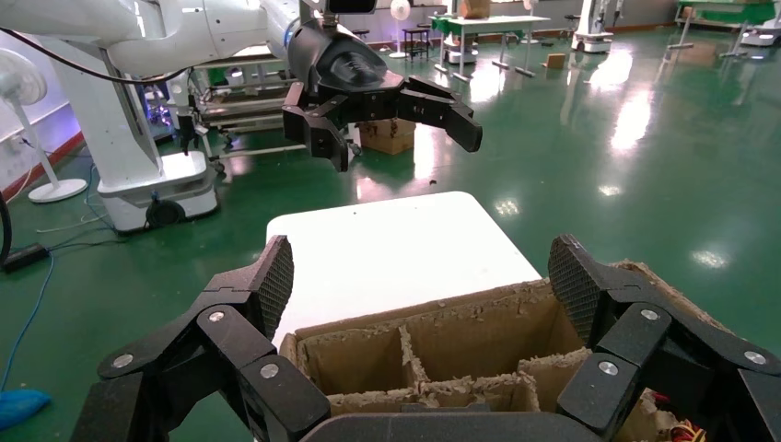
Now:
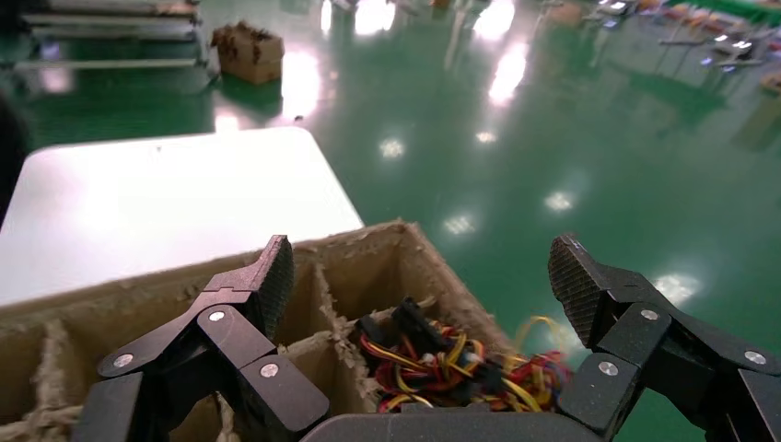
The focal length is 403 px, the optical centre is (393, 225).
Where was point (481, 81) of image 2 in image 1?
[602, 133]
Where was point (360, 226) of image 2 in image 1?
[539, 276]
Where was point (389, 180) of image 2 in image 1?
[522, 236]
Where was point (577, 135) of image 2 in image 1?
[729, 180]
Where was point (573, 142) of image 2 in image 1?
[725, 187]
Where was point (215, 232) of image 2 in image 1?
[414, 279]
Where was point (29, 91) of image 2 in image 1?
[225, 175]
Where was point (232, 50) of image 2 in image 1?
[373, 127]
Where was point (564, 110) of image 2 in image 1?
[707, 155]
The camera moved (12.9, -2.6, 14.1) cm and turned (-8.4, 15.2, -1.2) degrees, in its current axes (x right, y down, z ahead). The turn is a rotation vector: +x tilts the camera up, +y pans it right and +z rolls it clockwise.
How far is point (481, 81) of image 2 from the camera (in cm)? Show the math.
In image 1: (602, 133)
Lens distortion: small
With the camera's turn undone = (602, 133) rotated by (8.4, -15.2, 1.2) degrees = (488, 83)
Disparity in x = 488 - 481 = 7 px, too small to triangulate
Depth by eye ≈ 342.8 cm
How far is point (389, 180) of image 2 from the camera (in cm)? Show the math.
In image 1: (522, 236)
Lens distortion: small
With the camera's turn undone = (522, 236) rotated by (8.4, -15.2, 1.2) degrees = (412, 179)
Disparity in x = 412 - 389 = 23 px
Pixels from centre = 412 - 393 = 19 px
Depth = (focal length * move right - pixels from centre * move ahead) / disparity = (403 * 12.9 - 19 * 14.1) / 23 = (5198.7 - 267.9) / 23 = 4930.8 / 23 = 214.4 cm
